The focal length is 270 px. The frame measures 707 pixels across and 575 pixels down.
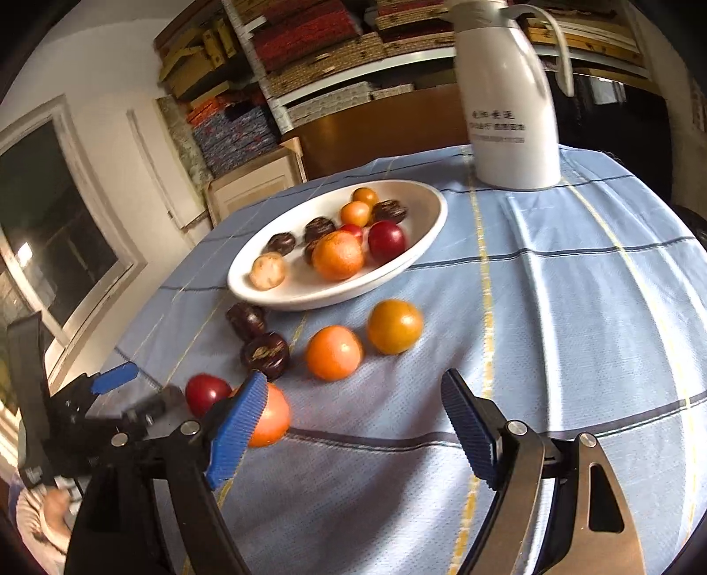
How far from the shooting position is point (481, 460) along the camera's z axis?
67 mm

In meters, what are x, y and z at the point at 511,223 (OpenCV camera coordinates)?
(0.168, -0.084, 0.250)

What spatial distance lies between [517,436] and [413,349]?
0.122m

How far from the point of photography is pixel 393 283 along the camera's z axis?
0.243 meters

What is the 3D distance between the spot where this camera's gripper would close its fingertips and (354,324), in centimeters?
9.4

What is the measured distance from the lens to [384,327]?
0.566 feet

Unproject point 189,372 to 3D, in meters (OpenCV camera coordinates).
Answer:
(-0.180, 0.077, 0.247)

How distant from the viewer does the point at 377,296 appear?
0.237 metres

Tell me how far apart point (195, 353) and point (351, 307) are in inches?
7.55

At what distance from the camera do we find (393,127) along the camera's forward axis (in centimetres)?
96.1

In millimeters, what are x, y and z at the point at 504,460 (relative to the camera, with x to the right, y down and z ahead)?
(43, 46, 61)

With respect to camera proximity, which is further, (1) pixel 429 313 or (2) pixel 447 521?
(1) pixel 429 313

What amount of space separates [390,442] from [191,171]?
171.1 cm

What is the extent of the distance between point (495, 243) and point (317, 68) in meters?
1.140

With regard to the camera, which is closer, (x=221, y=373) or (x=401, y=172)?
(x=221, y=373)

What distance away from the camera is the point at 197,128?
1172mm

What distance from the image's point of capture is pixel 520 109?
0.225m

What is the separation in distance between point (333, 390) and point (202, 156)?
1.737m

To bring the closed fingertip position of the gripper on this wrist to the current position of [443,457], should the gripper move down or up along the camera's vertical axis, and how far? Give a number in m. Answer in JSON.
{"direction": "down", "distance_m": 0.046}

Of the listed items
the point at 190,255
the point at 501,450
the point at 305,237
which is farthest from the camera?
the point at 190,255

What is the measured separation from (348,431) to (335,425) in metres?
0.010

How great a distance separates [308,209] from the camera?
393 millimetres

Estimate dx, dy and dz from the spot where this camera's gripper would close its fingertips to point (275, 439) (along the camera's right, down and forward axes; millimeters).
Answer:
(-52, 51, 22)

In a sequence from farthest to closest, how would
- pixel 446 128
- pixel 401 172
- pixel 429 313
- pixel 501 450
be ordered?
1. pixel 446 128
2. pixel 401 172
3. pixel 429 313
4. pixel 501 450

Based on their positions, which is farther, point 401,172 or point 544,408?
point 401,172

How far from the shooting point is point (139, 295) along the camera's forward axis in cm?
102.4

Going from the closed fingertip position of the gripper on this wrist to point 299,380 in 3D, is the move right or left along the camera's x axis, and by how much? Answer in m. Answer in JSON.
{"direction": "left", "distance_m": 0.043}
